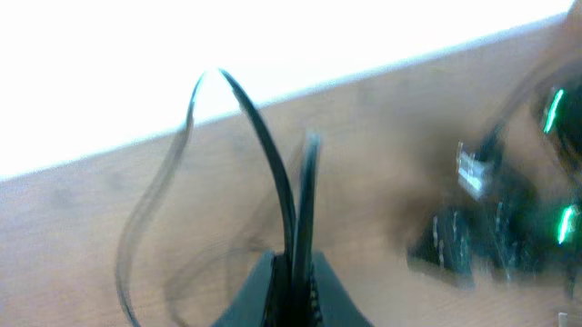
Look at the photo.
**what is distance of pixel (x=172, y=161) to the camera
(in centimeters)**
49.3 centimeters

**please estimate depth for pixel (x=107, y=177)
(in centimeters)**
48.1 centimeters

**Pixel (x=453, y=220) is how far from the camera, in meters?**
0.271 meters

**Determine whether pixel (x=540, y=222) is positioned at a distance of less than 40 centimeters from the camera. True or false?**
True

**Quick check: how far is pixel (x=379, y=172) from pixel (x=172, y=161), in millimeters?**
337 millimeters

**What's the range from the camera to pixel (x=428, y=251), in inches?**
10.9 inches

